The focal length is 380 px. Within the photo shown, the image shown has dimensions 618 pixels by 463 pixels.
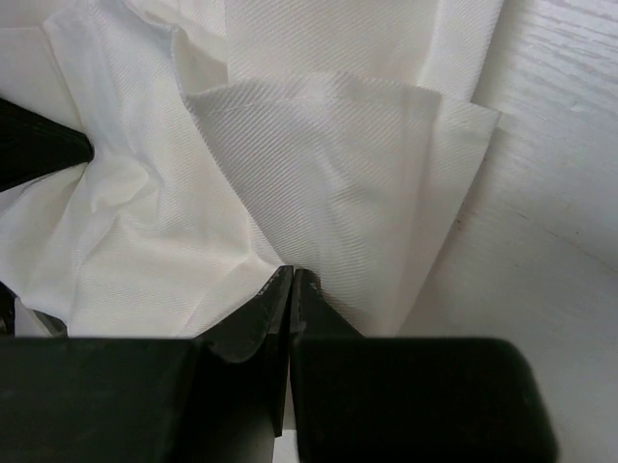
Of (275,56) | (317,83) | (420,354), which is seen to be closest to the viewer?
(420,354)

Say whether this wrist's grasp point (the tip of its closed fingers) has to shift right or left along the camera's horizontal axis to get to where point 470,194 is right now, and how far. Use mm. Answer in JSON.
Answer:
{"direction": "right", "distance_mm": 65}

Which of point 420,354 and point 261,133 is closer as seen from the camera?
point 420,354

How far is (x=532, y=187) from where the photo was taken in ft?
0.411

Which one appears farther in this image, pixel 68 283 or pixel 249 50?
pixel 68 283

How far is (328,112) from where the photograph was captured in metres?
0.121

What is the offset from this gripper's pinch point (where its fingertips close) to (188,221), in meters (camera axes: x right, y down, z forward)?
(-0.062, -0.026, 0.065)

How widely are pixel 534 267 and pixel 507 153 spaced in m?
0.040

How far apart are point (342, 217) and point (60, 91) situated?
23.1cm

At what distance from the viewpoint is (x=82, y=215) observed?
0.253 meters

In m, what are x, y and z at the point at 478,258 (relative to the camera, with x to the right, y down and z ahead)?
(0.063, 0.008, 0.139)

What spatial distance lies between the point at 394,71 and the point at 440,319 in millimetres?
98

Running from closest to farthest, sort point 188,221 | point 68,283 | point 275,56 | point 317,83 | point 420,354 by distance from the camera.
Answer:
point 420,354 < point 317,83 < point 275,56 < point 188,221 < point 68,283

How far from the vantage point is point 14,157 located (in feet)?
0.758

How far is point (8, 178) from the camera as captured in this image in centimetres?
23.4

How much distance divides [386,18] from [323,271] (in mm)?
94

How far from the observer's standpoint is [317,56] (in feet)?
0.460

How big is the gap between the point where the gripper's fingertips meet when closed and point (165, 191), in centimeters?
11.2

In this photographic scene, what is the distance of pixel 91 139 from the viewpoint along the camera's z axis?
25.4cm

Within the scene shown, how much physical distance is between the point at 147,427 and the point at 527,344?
14.1cm

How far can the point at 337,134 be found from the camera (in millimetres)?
123

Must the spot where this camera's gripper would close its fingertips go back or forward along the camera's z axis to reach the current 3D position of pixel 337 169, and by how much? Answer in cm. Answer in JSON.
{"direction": "back", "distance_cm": 2.3}

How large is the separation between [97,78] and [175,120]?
0.236ft

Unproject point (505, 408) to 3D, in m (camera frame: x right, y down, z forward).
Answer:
(0.017, 0.015, 0.032)

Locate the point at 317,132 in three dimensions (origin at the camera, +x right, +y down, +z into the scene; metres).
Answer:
(0.003, -0.034, 0.125)

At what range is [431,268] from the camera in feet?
0.495
